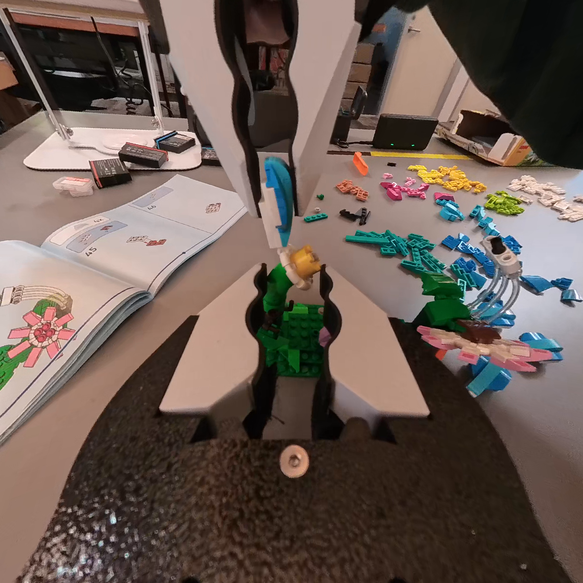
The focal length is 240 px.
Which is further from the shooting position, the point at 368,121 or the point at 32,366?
the point at 368,121

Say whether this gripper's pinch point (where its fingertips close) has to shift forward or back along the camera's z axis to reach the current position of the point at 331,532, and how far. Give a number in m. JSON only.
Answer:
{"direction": "back", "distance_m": 0.111}

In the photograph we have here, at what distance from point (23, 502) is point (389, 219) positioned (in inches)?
15.31

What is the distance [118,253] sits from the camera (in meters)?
0.221

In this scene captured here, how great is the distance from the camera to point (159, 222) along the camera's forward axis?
0.270 m

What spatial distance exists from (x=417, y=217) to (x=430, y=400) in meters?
0.338

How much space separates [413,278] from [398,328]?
0.189 metres

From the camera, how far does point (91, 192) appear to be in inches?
11.70

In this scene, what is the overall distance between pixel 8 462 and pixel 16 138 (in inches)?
19.69

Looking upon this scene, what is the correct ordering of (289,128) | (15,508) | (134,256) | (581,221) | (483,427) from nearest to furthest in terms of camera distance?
(483,427), (15,508), (134,256), (581,221), (289,128)

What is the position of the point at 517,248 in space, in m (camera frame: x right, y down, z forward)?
(0.282, -0.054, 0.305)

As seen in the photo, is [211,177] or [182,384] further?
[211,177]

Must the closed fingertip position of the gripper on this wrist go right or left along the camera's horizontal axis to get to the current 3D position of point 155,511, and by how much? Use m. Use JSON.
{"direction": "left", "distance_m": 0.024}

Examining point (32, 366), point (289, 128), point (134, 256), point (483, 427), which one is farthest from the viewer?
point (289, 128)

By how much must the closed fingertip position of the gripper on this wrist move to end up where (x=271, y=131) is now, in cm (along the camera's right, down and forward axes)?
(-4.4, -32.4, 36.7)

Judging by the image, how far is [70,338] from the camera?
15.8 centimetres

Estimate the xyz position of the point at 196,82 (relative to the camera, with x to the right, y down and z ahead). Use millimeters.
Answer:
(-35, -77, 90)

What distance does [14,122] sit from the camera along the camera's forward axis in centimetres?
177.8

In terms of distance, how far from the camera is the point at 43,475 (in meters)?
0.123

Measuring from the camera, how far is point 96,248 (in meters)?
0.223

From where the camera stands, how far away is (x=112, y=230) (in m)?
0.243

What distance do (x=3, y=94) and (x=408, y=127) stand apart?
8.611 ft

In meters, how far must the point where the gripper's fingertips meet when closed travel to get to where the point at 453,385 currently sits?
0.103

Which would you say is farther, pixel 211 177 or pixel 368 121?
pixel 368 121

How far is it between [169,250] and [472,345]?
24.9cm

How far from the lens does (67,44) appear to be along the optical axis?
117.7cm

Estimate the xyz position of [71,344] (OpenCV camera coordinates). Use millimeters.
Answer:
(-140, 34, 156)
